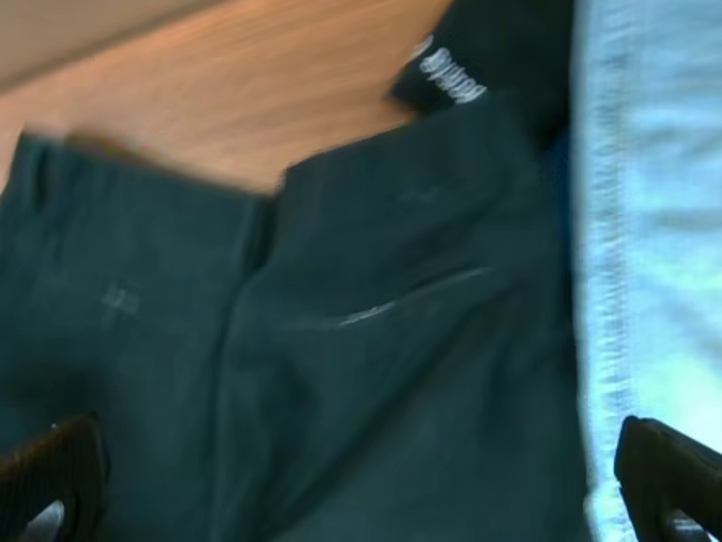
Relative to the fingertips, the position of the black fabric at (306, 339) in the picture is higher.
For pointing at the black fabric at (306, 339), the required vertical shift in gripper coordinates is down.
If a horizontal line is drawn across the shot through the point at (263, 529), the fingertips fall above it.
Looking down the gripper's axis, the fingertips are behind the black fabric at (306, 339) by 21.3 centimetres.
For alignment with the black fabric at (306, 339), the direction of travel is left.
